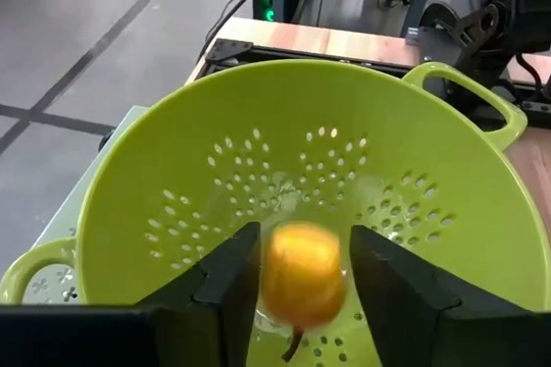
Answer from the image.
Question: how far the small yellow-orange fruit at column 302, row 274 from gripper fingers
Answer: It's 2.1 centimeters.

